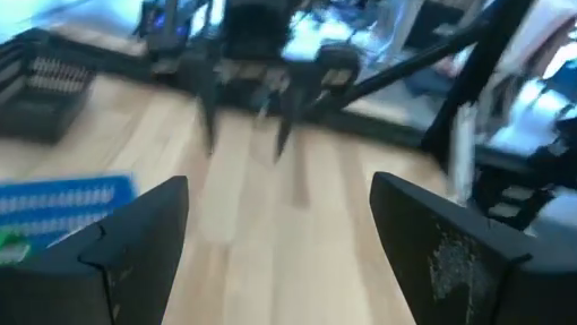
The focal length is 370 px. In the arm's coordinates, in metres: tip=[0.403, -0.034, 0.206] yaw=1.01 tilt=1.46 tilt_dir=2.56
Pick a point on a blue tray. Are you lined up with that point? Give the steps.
Blue tray: pixel (46, 207)
Going straight down, the gripper lands: below the image
Error right in the image ≈ -0.148 m
Error up in the image ≈ 0.154 m
Image right, in the arm's axes = (cos(yaw), sin(yaw)) = (cos(1.01), sin(1.01)) = (0.532, 0.847)
Image up, in the arm's axes = (-sin(yaw), cos(yaw)) = (-0.847, 0.532)
Move = error right * image right + error up * image up = -0.148 * (0.532, 0.847) + 0.154 * (-0.847, 0.532) = (-0.209, -0.043) m
New position = tip + move = (0.403, -0.034) + (-0.209, -0.043) = (0.194, -0.077) m
Distance to move = sqrt((-0.209)^2 + (-0.043)^2) = 0.213 m
Lined up (within 0.02 m)? 0.213 >= 0.02, so no
